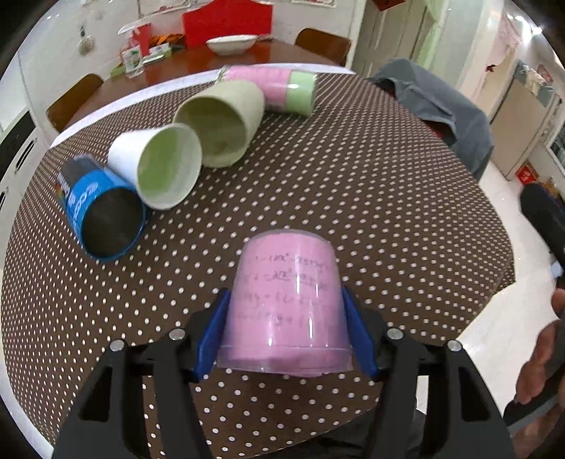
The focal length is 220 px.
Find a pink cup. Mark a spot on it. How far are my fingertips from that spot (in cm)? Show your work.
Where the fingertips would meet: pixel (283, 293), depth ≈ 13.1 cm
Pink cup: pixel (285, 304), depth ≈ 8.5 cm
Forward = object depth - fingertip depth = 8.5 - 13.1 = -4.6 cm
Right of the fingertips ≈ 0.1 cm
Down from the fingertips ≈ -0.7 cm
Straight-line distance = sqrt(forward^2 + right^2 + down^2) = sqrt((-4.6)^2 + 0.1^2 + (-0.7)^2) = 4.7 cm
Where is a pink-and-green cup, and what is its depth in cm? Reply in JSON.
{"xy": [279, 90], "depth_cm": 23.0}
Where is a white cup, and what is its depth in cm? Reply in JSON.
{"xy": [159, 166], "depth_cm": 16.6}
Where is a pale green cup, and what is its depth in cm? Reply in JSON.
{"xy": [222, 119], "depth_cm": 19.5}
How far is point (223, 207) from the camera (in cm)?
19.0
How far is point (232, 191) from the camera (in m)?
0.20
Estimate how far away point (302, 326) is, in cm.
8.1
